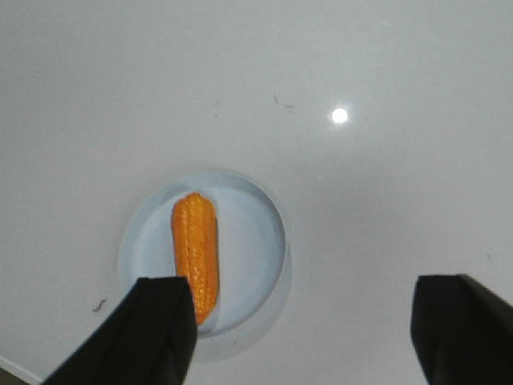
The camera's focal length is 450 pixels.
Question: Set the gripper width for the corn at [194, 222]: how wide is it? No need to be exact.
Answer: 0.04 m

